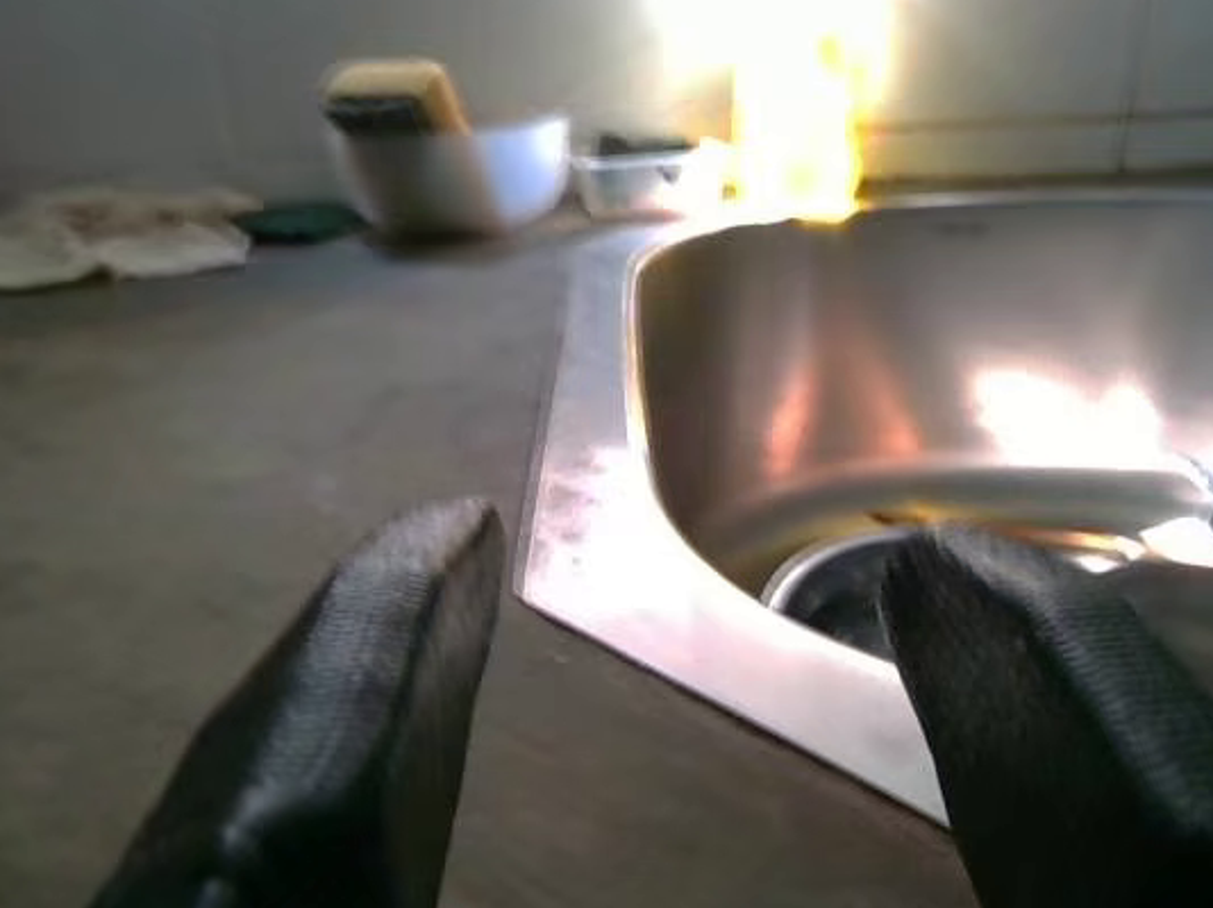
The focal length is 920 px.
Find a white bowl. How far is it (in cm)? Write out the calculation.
Location: (455, 166)
Edges: (344, 183), (566, 173)
Size in pixels = sqrt((566 - 344)^2 + (183 - 173)^2) = 222 px
Real size ≈ 12.5 cm
Depth = focal length * real size / size in pixels = 920 * 12.5 / 222 = 51.8 cm
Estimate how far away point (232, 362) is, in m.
0.34
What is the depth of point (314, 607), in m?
0.07
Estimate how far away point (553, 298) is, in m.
0.40
